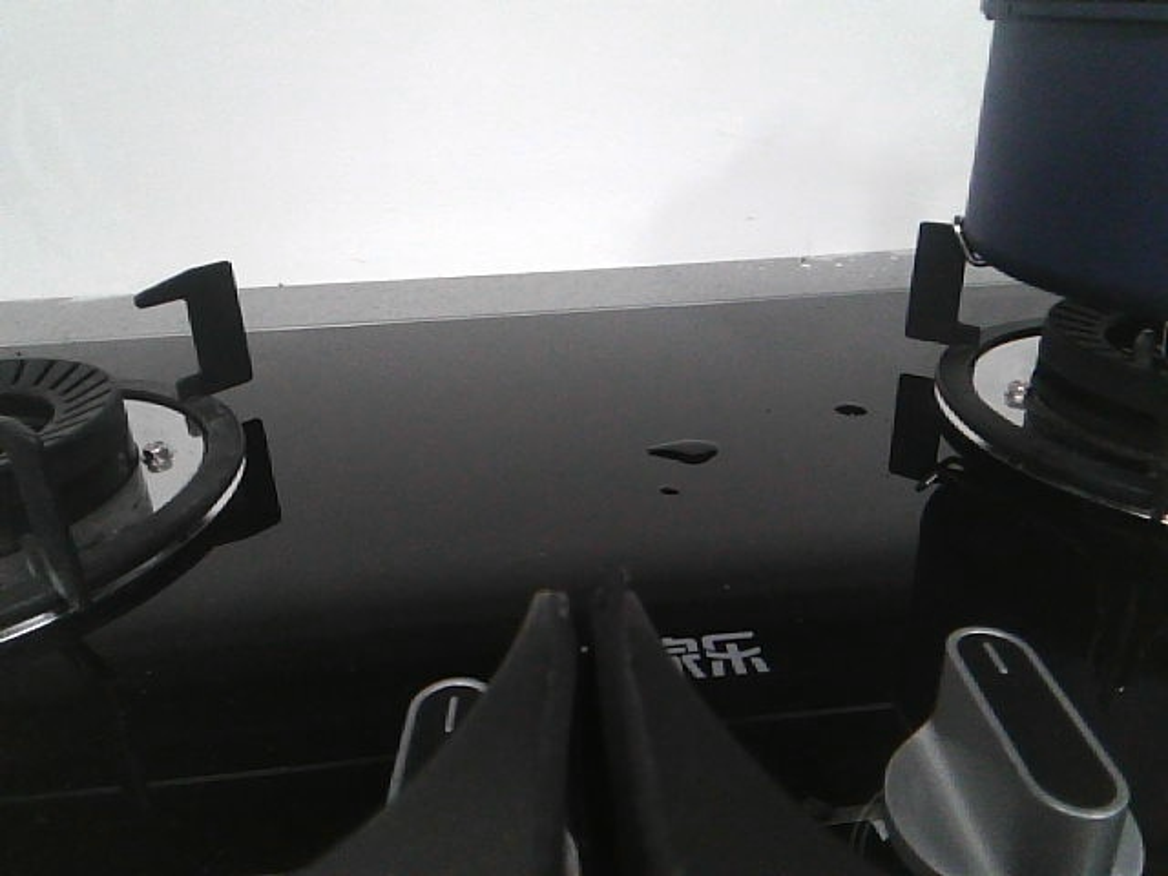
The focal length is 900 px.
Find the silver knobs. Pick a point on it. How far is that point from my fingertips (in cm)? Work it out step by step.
Where the fingertips would meet: at (582, 657), depth ≈ 11.6 cm
Silver knobs: at (1004, 758), depth ≈ 14.6 cm
Ahead = object depth - fingertip depth = 14.6 - 11.6 = 3.0 cm
Right of the fingertips ≈ 6.8 cm
Down from the fingertips ≈ 2.4 cm
Total distance = sqrt(ahead^2 + right^2 + down^2) = sqrt(3.0^2 + 6.8^2 + 2.4^2) = 7.8 cm
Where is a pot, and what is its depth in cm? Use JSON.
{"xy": [1075, 148], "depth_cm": 26.5}
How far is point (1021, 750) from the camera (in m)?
0.145
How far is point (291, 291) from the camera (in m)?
0.526
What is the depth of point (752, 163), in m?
0.542
